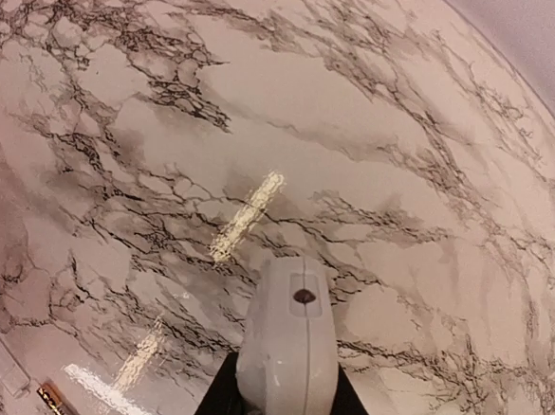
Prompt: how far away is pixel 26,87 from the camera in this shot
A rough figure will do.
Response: 19 cm

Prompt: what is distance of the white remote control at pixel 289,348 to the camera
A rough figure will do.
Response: 6 cm

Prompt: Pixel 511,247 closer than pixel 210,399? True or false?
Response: false

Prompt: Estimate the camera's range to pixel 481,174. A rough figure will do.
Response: 27 cm

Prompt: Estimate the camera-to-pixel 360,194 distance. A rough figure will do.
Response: 23 cm

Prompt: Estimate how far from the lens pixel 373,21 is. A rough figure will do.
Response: 27 cm

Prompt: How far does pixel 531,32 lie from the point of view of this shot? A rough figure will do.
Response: 29 cm

